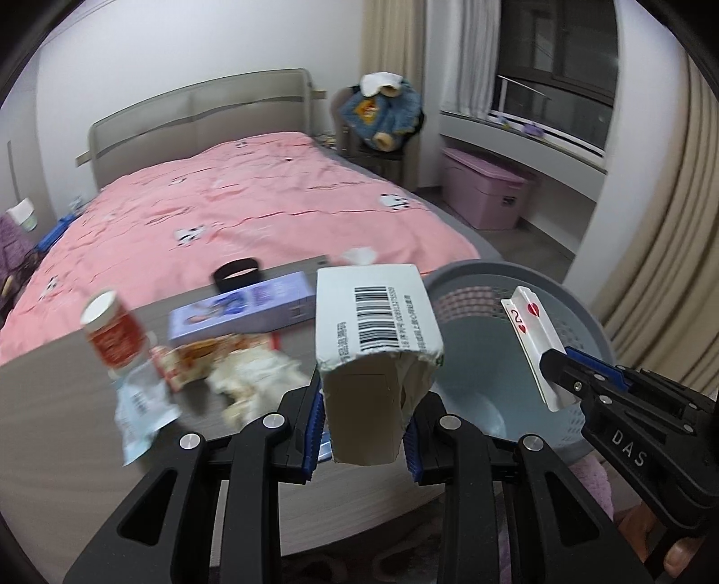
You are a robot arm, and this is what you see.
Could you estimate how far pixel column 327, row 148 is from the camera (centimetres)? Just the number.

173.4

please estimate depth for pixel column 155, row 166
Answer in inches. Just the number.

53.3

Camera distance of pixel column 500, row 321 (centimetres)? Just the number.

37.5

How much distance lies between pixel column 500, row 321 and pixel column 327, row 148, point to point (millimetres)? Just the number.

1839

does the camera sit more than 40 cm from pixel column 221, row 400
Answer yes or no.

no

